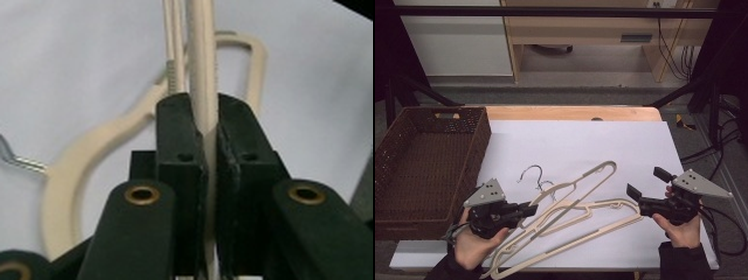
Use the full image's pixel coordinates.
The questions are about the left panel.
The point at (x=167, y=161) is at a depth of 8 centimetres.
The point at (x=60, y=168) is at a depth of 27 centimetres.
The point at (x=66, y=184) is at a depth of 27 centimetres.
The point at (x=201, y=66) is at a depth of 9 centimetres.
